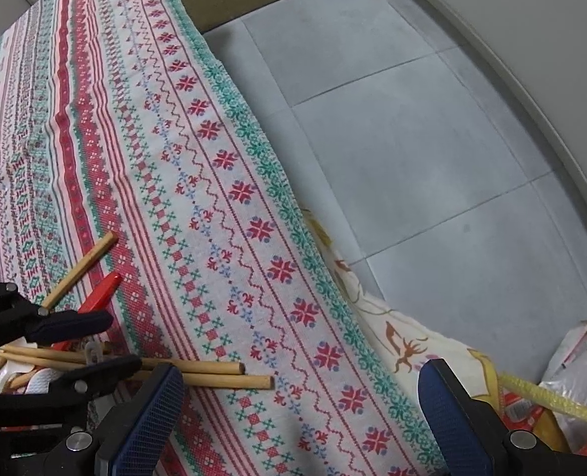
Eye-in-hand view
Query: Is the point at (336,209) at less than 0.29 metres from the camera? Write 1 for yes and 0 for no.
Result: 0
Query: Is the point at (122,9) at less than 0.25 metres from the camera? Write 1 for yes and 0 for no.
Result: 0
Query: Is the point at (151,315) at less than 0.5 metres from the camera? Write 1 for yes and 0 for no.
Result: 1
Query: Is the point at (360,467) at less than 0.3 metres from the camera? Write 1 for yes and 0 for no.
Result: 1
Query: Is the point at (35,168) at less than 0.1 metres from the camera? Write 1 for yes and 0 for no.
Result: 0
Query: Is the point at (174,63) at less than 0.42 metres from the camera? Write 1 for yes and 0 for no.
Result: 1
